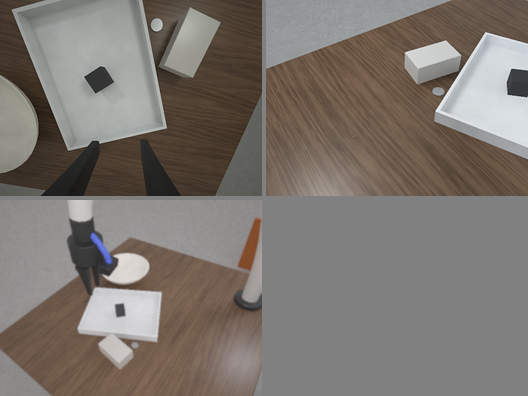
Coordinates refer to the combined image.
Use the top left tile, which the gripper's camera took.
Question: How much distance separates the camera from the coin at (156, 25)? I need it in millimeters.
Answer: 199 mm

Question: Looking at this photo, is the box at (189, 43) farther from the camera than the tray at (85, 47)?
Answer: nope

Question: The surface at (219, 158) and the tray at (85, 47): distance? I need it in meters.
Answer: 0.357 m

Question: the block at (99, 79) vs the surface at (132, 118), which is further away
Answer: the surface at (132, 118)

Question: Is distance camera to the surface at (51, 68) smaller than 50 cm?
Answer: yep

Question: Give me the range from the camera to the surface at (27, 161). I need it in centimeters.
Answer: 25.2 cm

